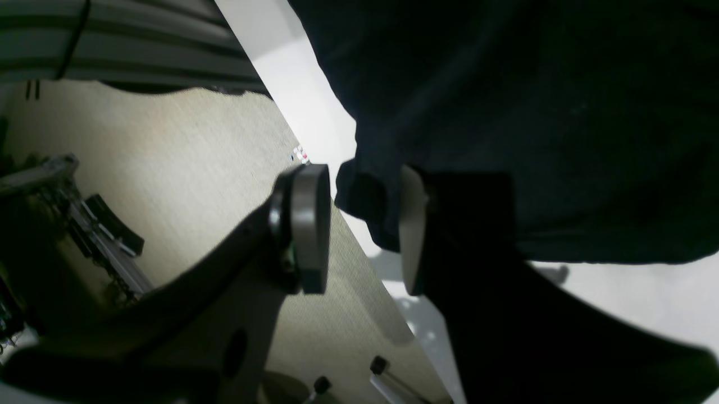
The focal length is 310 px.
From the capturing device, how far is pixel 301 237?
0.09m

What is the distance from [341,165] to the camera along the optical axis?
0.26m

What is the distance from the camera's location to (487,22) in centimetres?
19.2

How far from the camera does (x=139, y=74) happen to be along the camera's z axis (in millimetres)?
226

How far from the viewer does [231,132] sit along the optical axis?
3.701 feet

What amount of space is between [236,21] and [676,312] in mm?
413

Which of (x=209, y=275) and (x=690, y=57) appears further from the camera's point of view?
(x=690, y=57)

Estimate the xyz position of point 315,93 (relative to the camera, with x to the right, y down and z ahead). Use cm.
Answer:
(-3.7, -9.0, 25.3)

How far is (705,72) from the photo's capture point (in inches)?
6.26

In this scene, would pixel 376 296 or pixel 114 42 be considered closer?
pixel 114 42

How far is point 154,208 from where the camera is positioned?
1.38m

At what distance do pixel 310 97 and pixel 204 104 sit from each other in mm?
1046

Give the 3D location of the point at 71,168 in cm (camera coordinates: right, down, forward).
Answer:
(-137.6, -16.1, 144.3)

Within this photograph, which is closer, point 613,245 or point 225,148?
point 613,245

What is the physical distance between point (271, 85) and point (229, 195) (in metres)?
1.07

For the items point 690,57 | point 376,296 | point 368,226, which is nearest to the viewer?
point 690,57

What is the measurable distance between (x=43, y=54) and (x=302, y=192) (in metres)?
0.20

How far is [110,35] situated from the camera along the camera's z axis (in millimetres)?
188

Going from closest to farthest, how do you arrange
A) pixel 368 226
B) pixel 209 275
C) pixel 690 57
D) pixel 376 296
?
pixel 209 275, pixel 690 57, pixel 368 226, pixel 376 296

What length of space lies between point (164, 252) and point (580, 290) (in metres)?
1.65

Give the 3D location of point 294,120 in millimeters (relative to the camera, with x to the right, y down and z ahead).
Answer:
(-58, -71, 268)

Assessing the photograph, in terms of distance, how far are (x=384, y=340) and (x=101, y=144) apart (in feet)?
4.81

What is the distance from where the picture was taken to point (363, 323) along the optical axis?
114.9 centimetres
